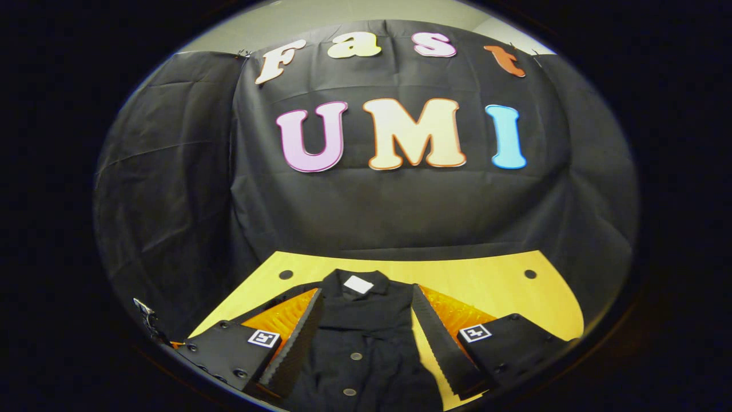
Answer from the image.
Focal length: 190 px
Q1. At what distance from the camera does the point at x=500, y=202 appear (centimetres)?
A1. 60.7 cm

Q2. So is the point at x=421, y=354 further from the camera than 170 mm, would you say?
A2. yes

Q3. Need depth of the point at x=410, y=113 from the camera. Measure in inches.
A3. 21.4 in

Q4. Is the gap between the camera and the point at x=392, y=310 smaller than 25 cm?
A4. no

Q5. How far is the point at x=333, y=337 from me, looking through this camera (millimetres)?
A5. 334 mm

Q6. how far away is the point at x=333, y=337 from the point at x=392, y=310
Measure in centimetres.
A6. 16.4 cm

